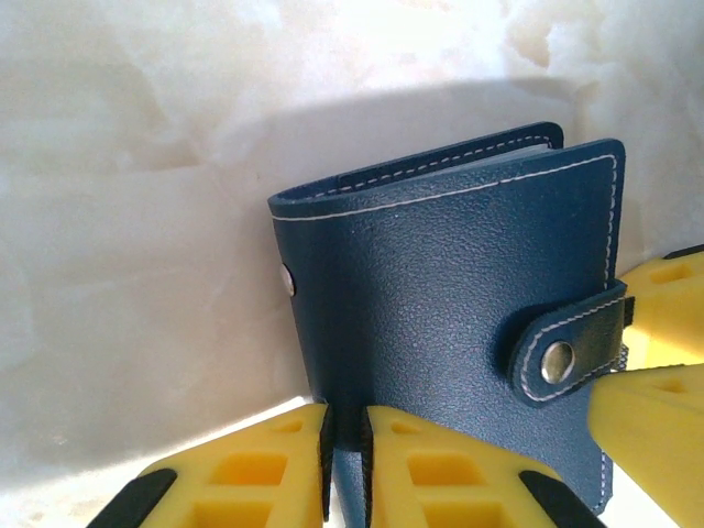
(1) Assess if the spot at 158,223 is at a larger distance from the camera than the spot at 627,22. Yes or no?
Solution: No
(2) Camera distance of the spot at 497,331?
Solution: 9.4 centimetres
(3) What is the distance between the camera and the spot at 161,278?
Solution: 8.5 centimetres
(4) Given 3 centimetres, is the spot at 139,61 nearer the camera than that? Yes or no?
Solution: No
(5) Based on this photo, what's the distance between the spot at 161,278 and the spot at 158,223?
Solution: 1.1 centimetres
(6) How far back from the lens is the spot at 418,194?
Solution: 8.0 centimetres
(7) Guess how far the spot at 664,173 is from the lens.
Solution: 12.9 centimetres
